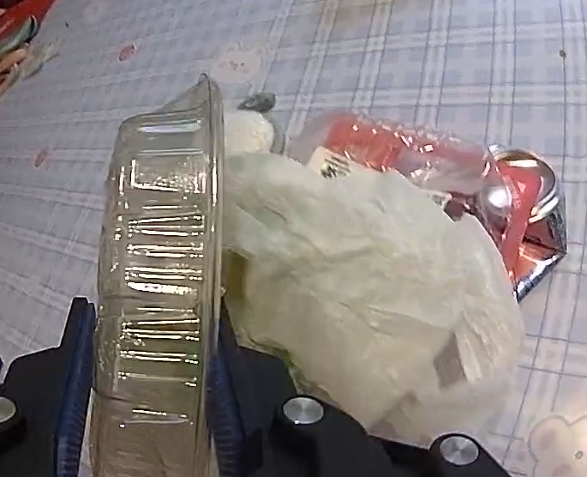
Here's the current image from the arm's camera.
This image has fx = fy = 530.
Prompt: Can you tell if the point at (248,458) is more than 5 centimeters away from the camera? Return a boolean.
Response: true

